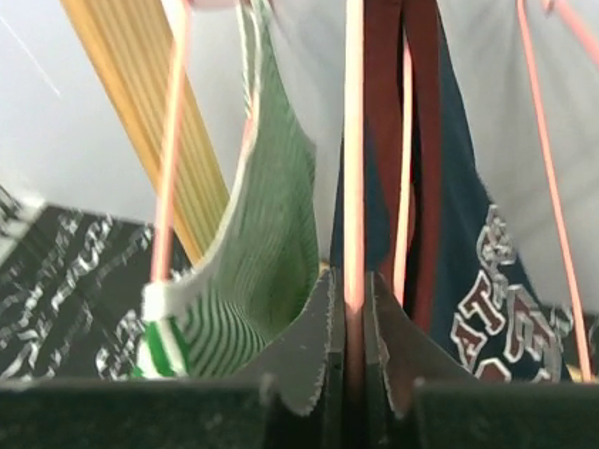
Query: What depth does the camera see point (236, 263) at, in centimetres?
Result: ~27.3 cm.
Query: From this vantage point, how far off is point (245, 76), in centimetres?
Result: ~36.8 cm.
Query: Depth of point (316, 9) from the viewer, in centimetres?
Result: ~41.9 cm.
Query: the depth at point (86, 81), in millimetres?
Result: ~586 mm.
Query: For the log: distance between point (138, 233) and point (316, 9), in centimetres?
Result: ~47.1 cm.
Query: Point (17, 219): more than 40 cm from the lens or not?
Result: Yes.
